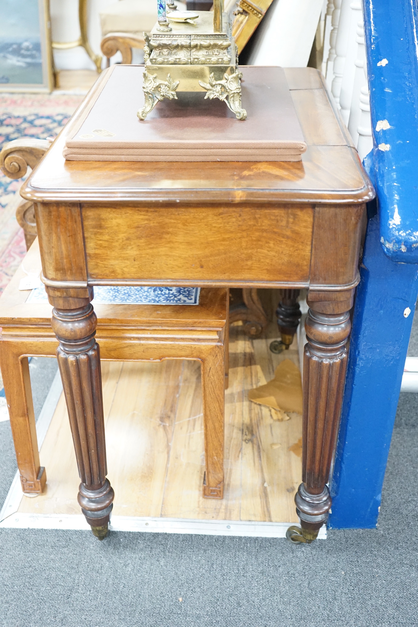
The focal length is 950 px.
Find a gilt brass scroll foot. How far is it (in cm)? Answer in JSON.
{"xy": [156, 92], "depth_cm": 161.1}
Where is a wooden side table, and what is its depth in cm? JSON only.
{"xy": [213, 252], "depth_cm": 153.7}
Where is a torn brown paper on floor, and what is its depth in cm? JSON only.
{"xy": [281, 391], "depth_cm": 232.5}
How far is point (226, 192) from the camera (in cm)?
147.0
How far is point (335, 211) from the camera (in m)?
1.481
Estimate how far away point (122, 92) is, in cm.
175.3
